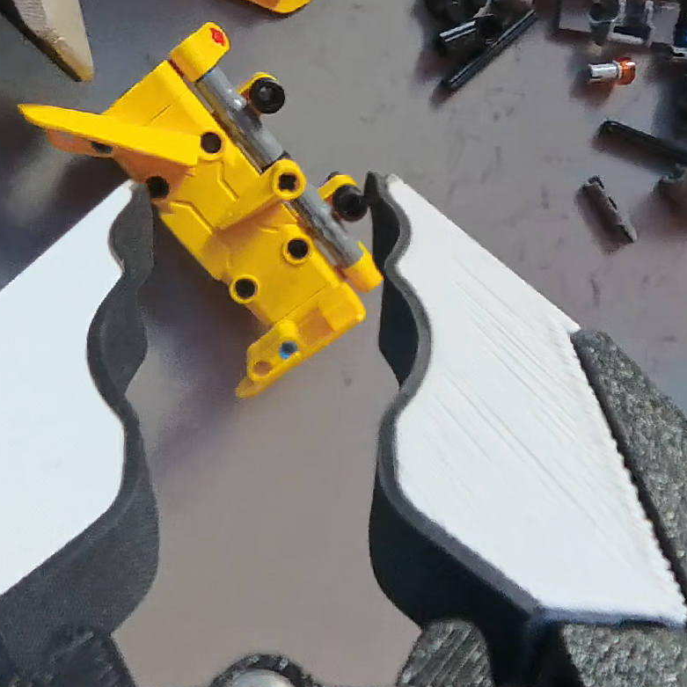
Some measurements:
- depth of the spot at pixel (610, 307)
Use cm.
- 22.9 cm.
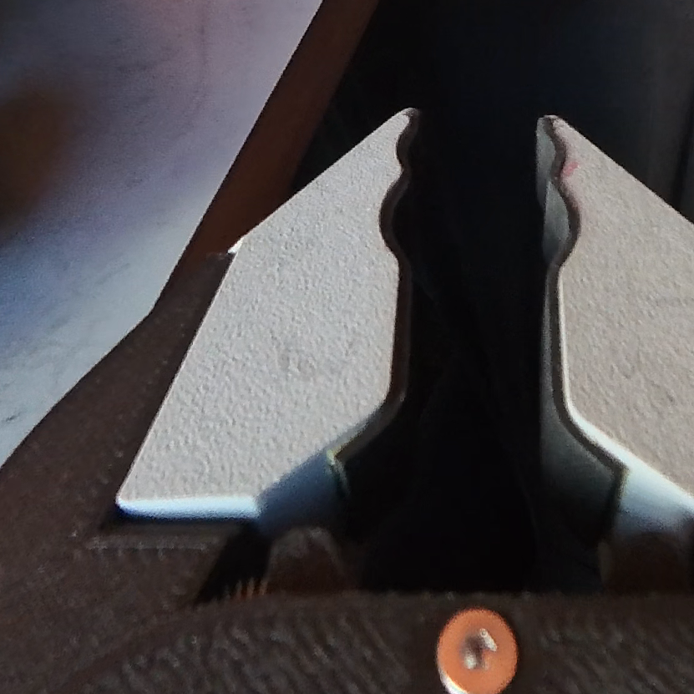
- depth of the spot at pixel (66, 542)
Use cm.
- 7.3 cm.
